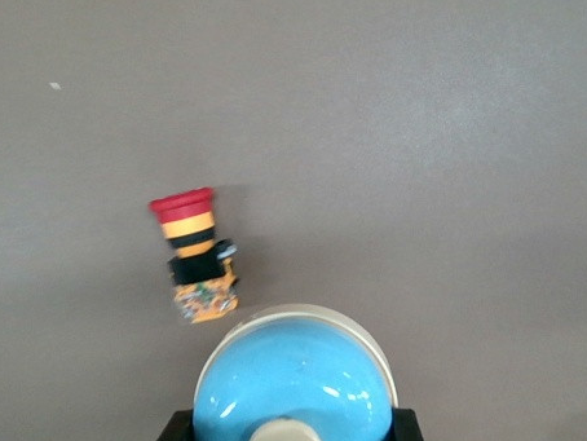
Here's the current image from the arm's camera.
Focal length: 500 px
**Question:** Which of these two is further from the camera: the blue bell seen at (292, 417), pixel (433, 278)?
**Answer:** pixel (433, 278)

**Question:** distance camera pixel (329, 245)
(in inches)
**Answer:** 12.5 in

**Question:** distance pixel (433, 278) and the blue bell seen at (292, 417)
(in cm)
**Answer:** 20.7 cm

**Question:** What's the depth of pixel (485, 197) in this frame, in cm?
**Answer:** 30.7 cm

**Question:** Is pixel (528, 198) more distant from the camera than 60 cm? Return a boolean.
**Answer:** false

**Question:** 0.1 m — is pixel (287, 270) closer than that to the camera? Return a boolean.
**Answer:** false

